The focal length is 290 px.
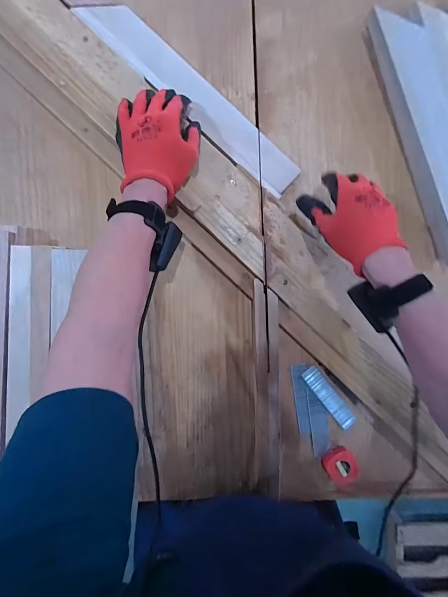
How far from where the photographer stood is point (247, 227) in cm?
42.6

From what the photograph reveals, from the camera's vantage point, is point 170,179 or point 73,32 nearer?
point 170,179

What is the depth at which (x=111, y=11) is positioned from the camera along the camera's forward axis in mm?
451

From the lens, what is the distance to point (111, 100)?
0.426 meters

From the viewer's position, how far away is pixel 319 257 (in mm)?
439

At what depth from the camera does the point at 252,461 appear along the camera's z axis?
18.51 inches

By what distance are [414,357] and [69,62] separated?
0.620 metres

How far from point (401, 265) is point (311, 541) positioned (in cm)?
48.2

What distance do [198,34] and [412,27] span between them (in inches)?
12.64

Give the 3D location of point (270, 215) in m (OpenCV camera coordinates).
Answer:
(0.071, -0.127, 0.441)

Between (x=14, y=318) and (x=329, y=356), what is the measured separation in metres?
0.477

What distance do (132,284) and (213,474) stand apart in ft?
1.187

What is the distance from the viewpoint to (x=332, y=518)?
1.639 ft

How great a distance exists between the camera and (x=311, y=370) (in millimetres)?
467

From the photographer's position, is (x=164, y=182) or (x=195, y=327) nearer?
(x=164, y=182)

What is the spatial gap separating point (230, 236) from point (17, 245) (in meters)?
0.318

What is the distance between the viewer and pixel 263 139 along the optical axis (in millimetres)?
447

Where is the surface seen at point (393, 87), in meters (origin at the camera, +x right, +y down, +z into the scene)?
(0.256, -0.319, 0.434)

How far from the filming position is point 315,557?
0.478 meters

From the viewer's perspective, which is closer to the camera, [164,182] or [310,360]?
[164,182]

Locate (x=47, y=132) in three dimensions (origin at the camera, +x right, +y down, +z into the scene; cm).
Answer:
(-28.4, -26.7, 46.1)
